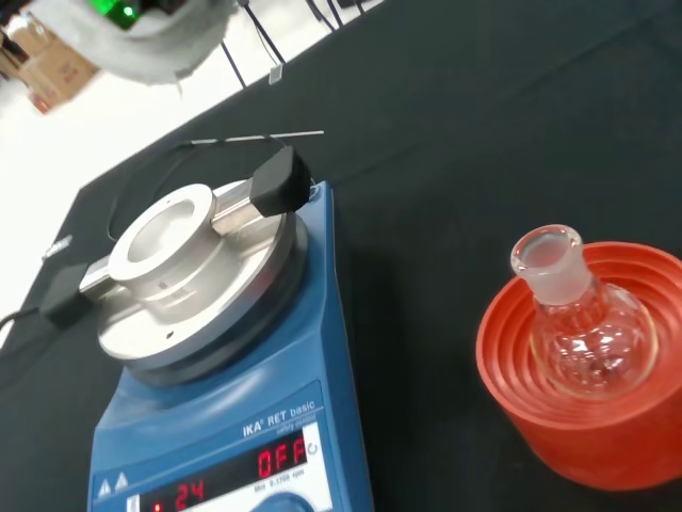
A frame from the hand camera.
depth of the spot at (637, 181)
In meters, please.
It's about 0.381 meters away.
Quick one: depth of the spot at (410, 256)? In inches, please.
Somewhere near 17.4 inches.
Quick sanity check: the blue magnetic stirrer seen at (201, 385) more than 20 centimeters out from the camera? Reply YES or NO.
YES.
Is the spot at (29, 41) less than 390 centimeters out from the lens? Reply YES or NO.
NO.
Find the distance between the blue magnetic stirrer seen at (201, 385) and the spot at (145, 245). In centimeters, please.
Straight line: 9.6 centimeters.
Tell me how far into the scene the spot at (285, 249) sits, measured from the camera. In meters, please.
About 0.370 meters.
